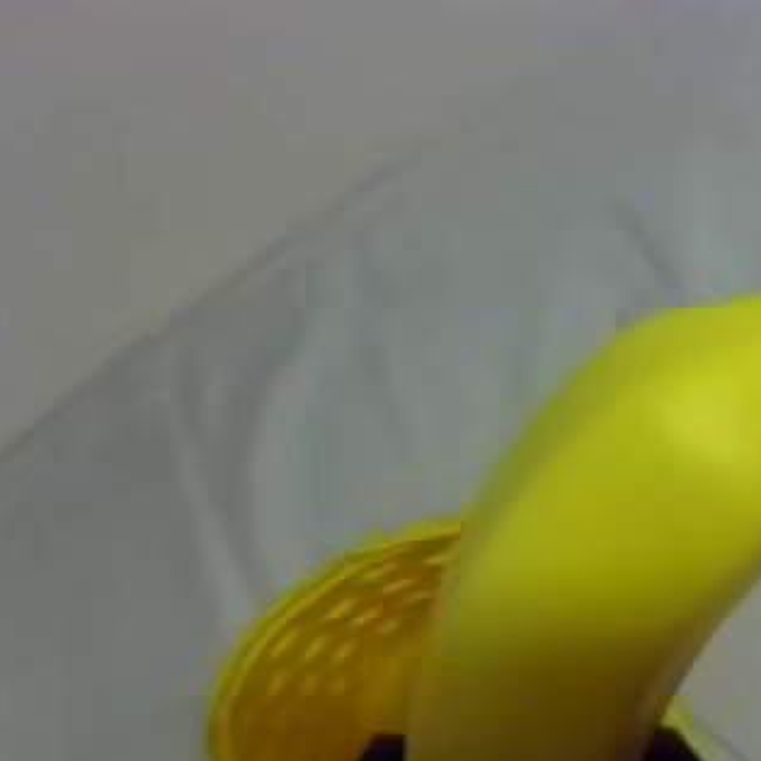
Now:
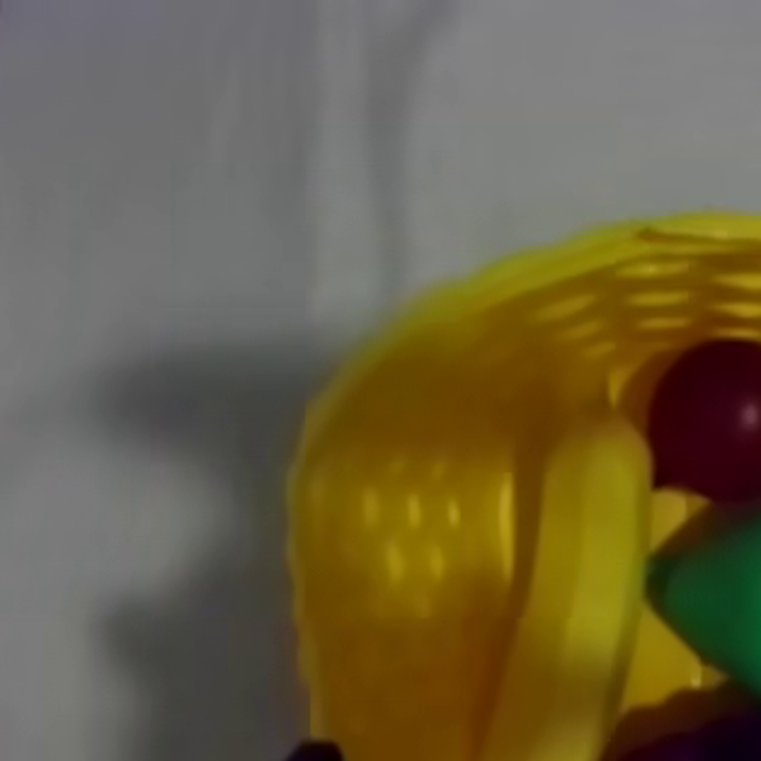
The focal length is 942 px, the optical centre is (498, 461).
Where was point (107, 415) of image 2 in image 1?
[157, 734]
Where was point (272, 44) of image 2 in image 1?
[195, 459]
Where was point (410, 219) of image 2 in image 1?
[311, 554]
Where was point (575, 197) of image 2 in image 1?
[406, 509]
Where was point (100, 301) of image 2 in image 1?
[133, 659]
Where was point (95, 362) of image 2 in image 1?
[140, 701]
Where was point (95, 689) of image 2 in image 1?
out of view
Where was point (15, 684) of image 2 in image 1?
out of view
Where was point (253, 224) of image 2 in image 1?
[216, 584]
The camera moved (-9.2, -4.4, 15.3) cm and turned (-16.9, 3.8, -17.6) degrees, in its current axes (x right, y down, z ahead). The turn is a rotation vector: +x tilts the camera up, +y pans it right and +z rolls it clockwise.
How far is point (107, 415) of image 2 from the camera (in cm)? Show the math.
Match in image 1: (157, 734)
Lens distortion: too large to triangulate
Depth by eye ≈ 37.2 cm
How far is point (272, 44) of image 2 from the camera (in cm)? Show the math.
Match in image 1: (195, 459)
Lens distortion: too large to triangulate
Depth by eye ≈ 35.7 cm
